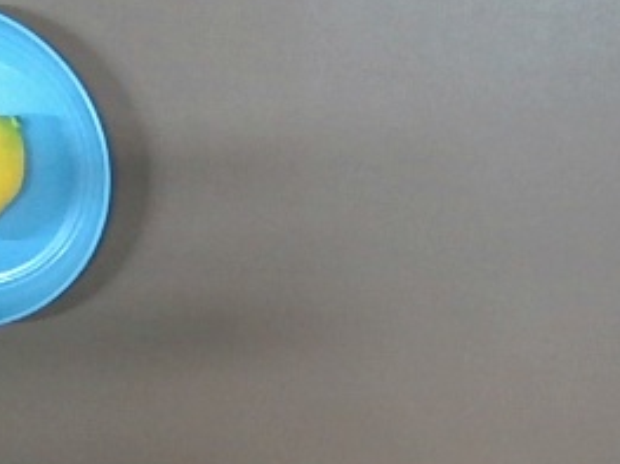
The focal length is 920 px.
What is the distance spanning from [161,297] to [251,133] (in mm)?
122

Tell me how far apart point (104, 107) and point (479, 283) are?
0.26 meters

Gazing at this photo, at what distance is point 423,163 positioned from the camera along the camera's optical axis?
56.3 cm

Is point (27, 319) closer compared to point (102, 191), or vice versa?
point (102, 191)

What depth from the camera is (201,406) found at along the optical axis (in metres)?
0.61

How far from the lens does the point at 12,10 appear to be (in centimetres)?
56.7

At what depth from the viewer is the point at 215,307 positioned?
59.3 centimetres

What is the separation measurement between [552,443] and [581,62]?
0.25 m

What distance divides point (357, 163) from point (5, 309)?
9.39 inches

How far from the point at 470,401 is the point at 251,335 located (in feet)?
0.49

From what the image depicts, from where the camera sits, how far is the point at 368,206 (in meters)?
0.57

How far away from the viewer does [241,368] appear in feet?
1.97

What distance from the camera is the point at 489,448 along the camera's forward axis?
23.44 inches

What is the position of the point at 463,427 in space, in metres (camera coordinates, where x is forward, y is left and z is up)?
(0.594, -0.102, -0.130)

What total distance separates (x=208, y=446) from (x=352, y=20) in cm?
29.3

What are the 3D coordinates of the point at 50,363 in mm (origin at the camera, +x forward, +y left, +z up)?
(611, 171, -88)

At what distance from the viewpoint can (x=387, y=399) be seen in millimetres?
595

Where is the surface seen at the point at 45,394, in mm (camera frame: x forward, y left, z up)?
(615, 175, -109)

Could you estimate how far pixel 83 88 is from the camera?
0.56m

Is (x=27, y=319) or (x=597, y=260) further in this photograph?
(x=27, y=319)
